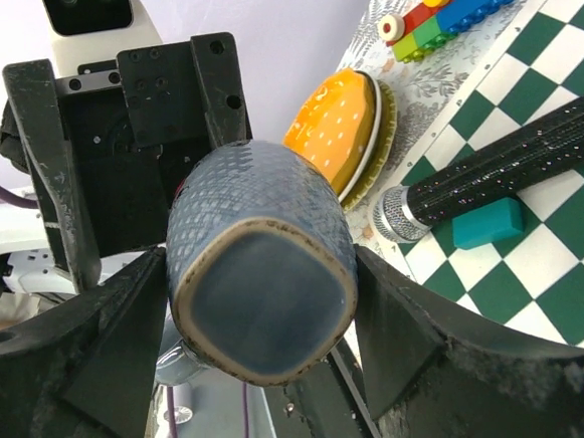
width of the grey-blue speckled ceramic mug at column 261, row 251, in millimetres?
Around 49 millimetres across.
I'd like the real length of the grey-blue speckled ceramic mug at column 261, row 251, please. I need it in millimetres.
Roughly 80 millimetres.
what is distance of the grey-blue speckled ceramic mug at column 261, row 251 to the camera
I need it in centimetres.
That's 10.6 centimetres.
